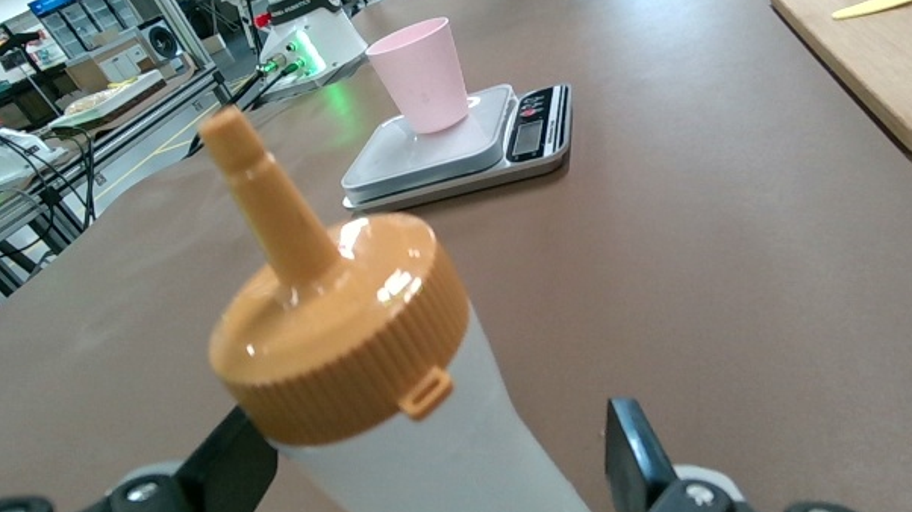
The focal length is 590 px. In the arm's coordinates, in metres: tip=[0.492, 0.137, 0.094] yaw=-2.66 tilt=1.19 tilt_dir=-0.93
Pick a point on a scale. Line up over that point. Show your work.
Scale: pixel (514, 138)
Going straight down, the gripper lands at: (447, 411)
Offset right in the picture ~ 0.009 m
Offset up in the picture ~ 0.341 m
Picture right, in the arm's axes = (cos(yaw), sin(yaw)) = (cos(-2.66), sin(-2.66)) = (-0.886, -0.463)
Picture up, in the arm's axes = (-sin(yaw), cos(yaw)) = (0.463, -0.886)
Move = offset right * picture right + offset up * picture up = 0.009 * (-0.886, -0.463) + 0.341 * (0.463, -0.886) = (0.150, -0.306) m
New position = tip + move = (0.492, 0.137) + (0.150, -0.306) = (0.642, -0.169) m
Length of the move = sqrt(0.150**2 + (-0.306)**2) = 0.341 m
Already lined up (within 0.02 m)? 0.341 >= 0.02, so no
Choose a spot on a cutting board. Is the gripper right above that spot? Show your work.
Cutting board: pixel (900, 58)
Going straight down, the gripper lands at: (447, 411)
Offset right in the picture ~ 0.280 m
Offset up in the picture ~ 0.271 m
Picture right, in the arm's axes = (cos(yaw), sin(yaw)) = (cos(-2.66), sin(-2.66)) = (-0.886, -0.463)
Picture up, in the arm's axes = (-sin(yaw), cos(yaw)) = (0.463, -0.886)
Move = offset right * picture right + offset up * picture up = 0.280 * (-0.886, -0.463) + 0.271 * (0.463, -0.886) = (-0.123, -0.370) m
New position = tip + move = (0.492, 0.137) + (-0.123, -0.370) = (0.369, -0.233) m
Length of the move = sqrt((-0.123)**2 + (-0.370)**2) = 0.390 m
Lined up (within 0.02 m)? 0.390 >= 0.02, so no
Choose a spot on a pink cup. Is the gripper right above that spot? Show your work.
Pink cup: pixel (415, 59)
Going straight down, the gripper lands at: (447, 411)
Offset right in the picture ~ -0.043 m
Offset up in the picture ~ 0.359 m
Picture right, in the arm's axes = (cos(yaw), sin(yaw)) = (cos(-2.66), sin(-2.66)) = (-0.886, -0.463)
Picture up, in the arm's axes = (-sin(yaw), cos(yaw)) = (0.463, -0.886)
Move = offset right * picture right + offset up * picture up = -0.043 * (-0.886, -0.463) + 0.359 * (0.463, -0.886) = (0.204, -0.298) m
New position = tip + move = (0.492, 0.137) + (0.204, -0.298) = (0.696, -0.161) m
Length of the move = sqrt(0.204**2 + (-0.298)**2) = 0.361 m
Lined up (within 0.02 m)? 0.361 >= 0.02, so no
